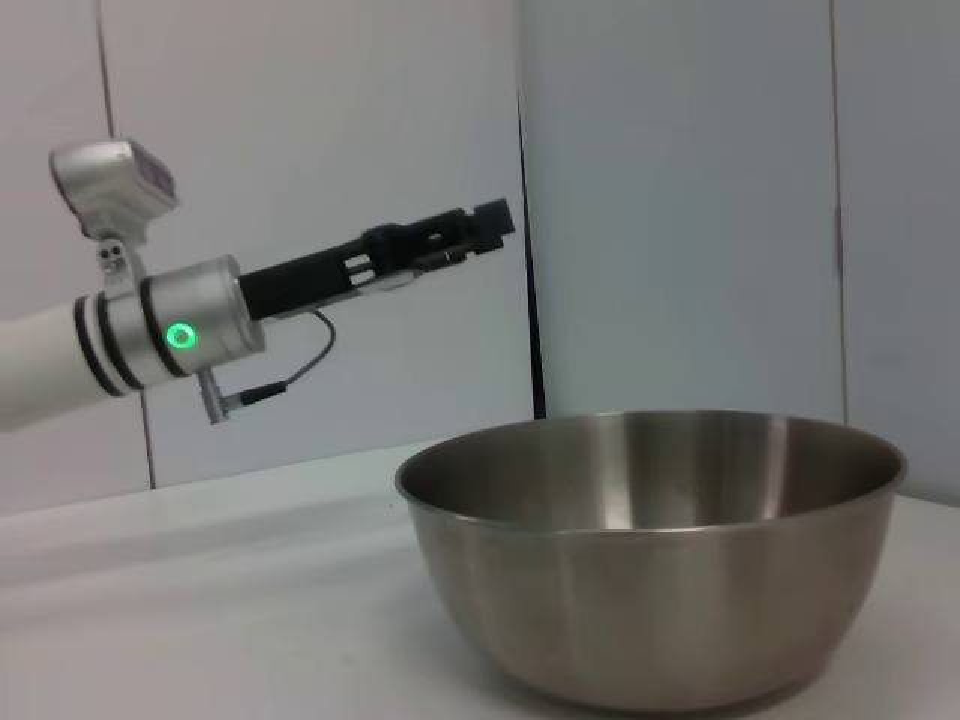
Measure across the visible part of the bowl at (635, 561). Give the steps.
Real size ≈ 18.9 cm
Edges: (426, 561), (876, 561)
Apparent size = 876 - 426 = 450 px
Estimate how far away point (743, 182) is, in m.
0.747
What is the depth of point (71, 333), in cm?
50.8
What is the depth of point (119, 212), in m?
0.518
